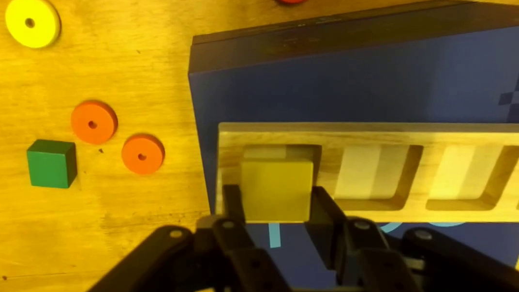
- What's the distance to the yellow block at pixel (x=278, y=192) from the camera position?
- 15.8 centimeters
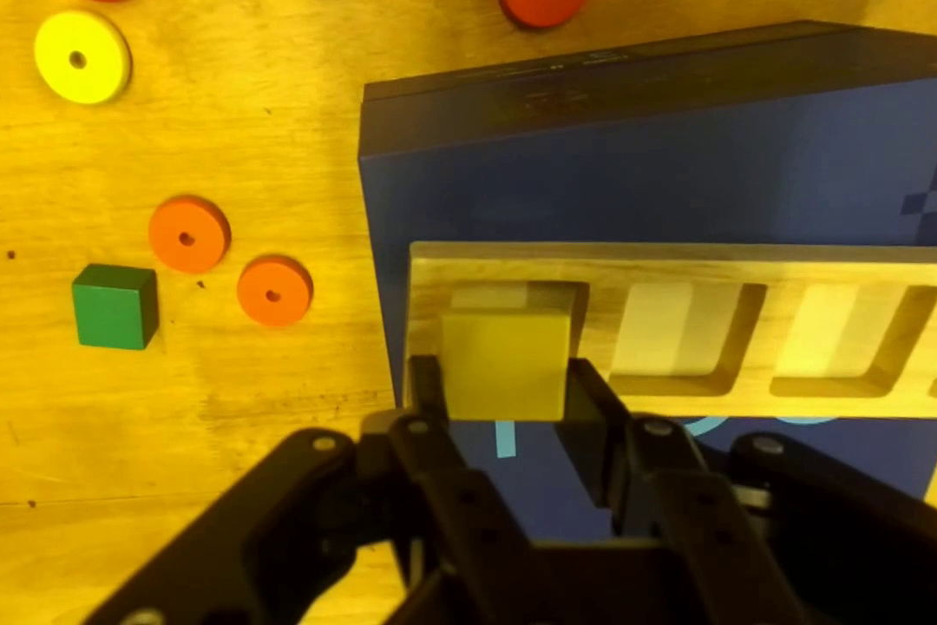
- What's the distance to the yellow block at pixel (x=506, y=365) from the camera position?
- 15.6 centimeters
